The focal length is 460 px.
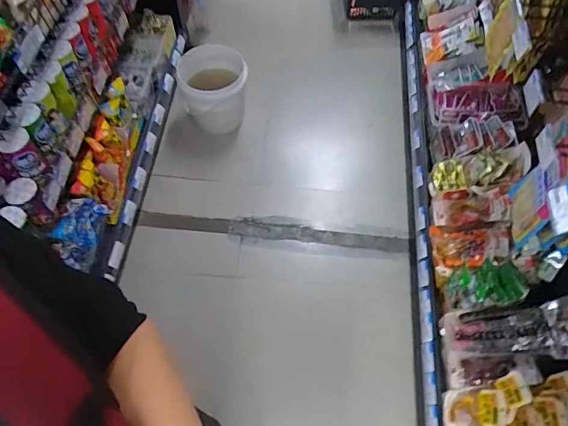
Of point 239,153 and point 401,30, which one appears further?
point 401,30

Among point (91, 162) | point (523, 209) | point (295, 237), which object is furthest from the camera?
point (295, 237)

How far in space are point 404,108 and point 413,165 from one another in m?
0.44

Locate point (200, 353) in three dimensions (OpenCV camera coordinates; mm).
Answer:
(-277, 468, 1514)

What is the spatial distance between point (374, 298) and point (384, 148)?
64.5cm

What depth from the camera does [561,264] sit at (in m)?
1.25

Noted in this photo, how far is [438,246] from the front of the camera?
4.492ft

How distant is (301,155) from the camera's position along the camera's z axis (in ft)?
6.07

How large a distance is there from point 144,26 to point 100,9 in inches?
15.31

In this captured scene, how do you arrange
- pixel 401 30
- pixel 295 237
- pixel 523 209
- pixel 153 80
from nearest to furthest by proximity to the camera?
pixel 523 209
pixel 295 237
pixel 153 80
pixel 401 30

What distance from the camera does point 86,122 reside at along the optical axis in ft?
4.35

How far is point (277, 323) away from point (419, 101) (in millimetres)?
984

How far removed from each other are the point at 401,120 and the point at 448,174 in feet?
1.93

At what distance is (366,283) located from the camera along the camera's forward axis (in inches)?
60.04

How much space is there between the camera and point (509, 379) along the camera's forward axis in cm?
107.9

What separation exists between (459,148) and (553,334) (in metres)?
0.61

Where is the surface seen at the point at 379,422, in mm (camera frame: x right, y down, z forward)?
(287, 626, 1360)

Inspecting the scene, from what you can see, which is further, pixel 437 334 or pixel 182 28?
pixel 182 28

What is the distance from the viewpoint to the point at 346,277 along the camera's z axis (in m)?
1.55

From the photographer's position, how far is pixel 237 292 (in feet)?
5.08

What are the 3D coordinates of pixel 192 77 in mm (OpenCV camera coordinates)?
(-384, -570, 1919)

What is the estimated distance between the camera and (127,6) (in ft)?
5.70

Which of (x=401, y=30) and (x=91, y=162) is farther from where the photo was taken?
(x=401, y=30)
